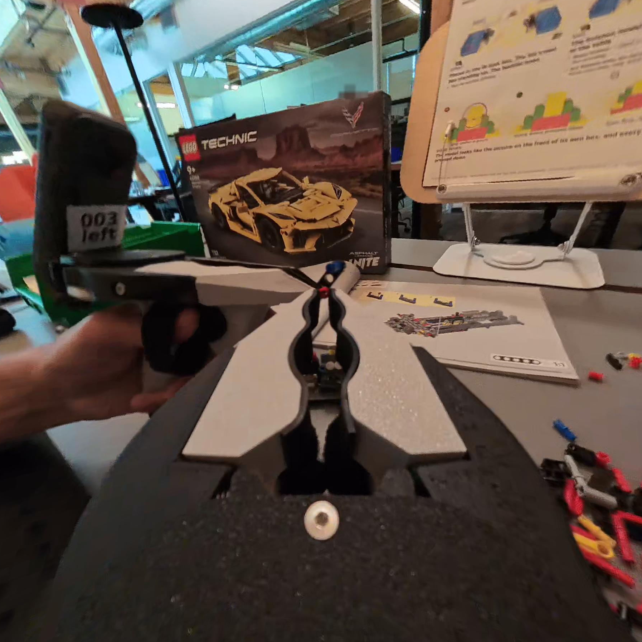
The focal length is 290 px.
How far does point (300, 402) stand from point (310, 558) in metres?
0.035

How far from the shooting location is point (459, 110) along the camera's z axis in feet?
1.296

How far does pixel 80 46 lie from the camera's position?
3.995 meters

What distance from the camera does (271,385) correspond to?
3.20 inches

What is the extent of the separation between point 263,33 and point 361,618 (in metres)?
5.891

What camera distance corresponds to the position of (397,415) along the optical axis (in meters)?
0.072

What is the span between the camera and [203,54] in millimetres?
4701

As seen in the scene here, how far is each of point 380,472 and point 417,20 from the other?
5270 millimetres

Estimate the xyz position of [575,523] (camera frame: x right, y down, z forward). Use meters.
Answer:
(0.148, 0.118, 0.163)

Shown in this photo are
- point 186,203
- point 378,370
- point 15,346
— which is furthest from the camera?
point 186,203

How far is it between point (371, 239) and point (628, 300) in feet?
1.123

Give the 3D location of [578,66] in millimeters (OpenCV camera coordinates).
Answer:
(293, -288, 321)

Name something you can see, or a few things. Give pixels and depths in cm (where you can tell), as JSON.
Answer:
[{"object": "small red pin", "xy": [322, 292]}, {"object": "sheet stand", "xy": [523, 261], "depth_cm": 45.6}, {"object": "partly built chassis", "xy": [325, 372], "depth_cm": 26.9}, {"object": "open instruction booklet", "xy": [448, 324], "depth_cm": 35.0}]

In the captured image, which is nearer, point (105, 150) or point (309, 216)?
point (105, 150)

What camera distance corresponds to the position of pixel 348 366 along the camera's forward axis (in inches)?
4.10

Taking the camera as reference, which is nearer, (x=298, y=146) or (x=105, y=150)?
(x=105, y=150)

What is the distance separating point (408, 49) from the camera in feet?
12.025

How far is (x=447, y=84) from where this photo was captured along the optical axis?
0.402m
